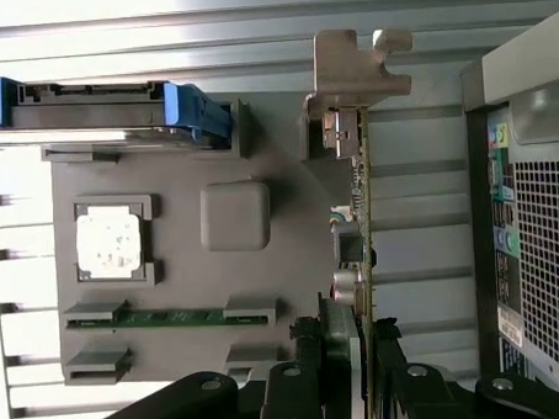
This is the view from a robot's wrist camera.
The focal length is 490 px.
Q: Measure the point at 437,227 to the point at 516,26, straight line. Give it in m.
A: Close to 0.157 m.
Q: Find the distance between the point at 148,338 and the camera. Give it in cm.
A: That's 36.4 cm.
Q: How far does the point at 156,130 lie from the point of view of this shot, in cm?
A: The camera is 20.4 cm from the point at 156,130.
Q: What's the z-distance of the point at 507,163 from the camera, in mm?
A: 297 mm or so.
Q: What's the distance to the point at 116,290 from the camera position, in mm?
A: That's 359 mm.
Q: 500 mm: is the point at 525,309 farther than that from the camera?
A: No
